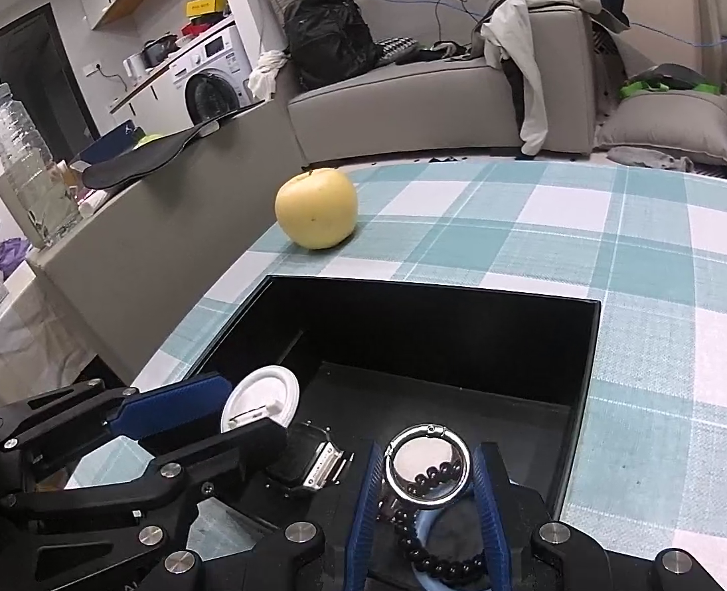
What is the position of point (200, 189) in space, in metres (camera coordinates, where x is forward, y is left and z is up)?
(0.439, 0.191, 0.125)

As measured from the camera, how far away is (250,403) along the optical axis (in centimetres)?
16.6

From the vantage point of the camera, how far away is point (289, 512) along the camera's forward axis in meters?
0.184

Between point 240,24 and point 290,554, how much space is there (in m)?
2.154

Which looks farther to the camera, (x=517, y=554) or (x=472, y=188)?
(x=472, y=188)

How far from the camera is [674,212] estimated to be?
27.1 cm

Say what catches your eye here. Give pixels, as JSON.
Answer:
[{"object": "light blue band", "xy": [450, 552]}, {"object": "silver ring", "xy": [428, 465]}]

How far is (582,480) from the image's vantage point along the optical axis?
0.489ft

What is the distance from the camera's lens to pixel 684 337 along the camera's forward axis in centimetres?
18.2

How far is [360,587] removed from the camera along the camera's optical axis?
68 mm

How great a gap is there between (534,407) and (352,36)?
5.359 feet

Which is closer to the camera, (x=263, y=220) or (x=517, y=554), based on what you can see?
(x=517, y=554)

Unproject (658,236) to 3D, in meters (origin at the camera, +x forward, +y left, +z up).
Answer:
(0.255, -0.224, 0.054)

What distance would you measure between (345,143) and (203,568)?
1605 millimetres

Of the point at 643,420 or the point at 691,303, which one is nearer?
the point at 643,420

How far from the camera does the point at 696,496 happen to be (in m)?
0.118

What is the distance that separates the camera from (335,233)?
1.183 feet

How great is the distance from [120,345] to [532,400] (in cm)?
40.6
